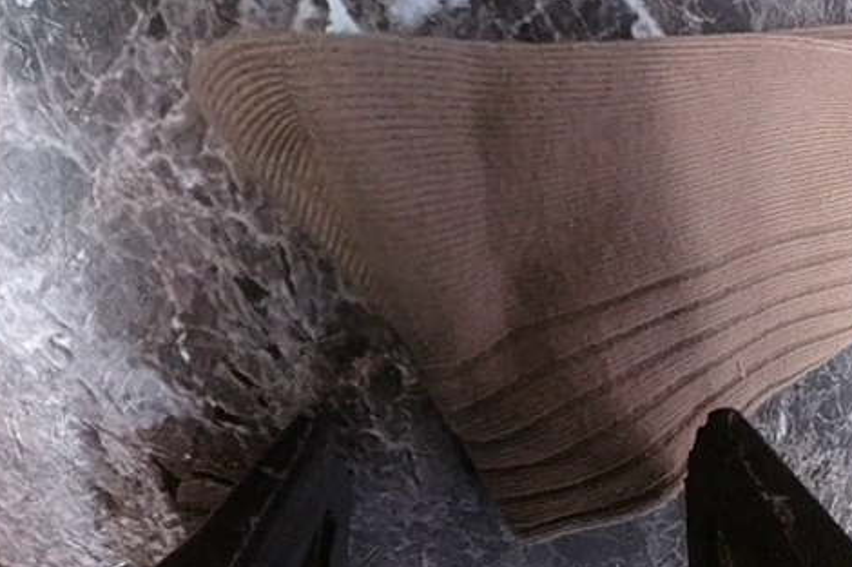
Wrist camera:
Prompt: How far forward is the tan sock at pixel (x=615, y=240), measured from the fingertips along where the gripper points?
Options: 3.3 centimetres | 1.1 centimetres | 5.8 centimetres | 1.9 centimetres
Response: 3.3 centimetres

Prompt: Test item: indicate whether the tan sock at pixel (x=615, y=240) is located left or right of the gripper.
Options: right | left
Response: right

